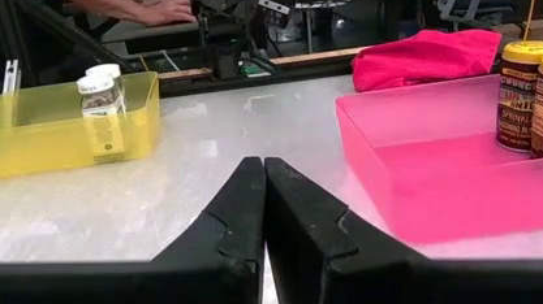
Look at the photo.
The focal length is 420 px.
How far must the arm move sideways so the gripper is aligned with the jar near (524, 53)? I need it in millimeters.
I'd say 277 mm right.
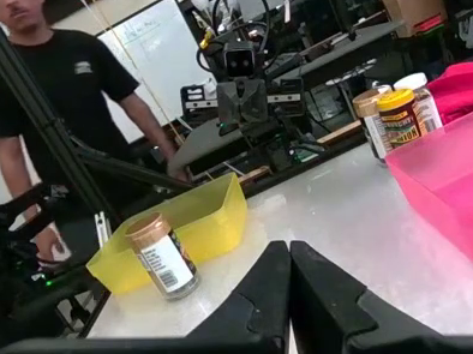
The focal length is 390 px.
How far must the arm move sideways so the gripper is aligned with the tan-lidded spice jar near (153, 238)? I need it in millimeters.
I'd say 141 mm left.
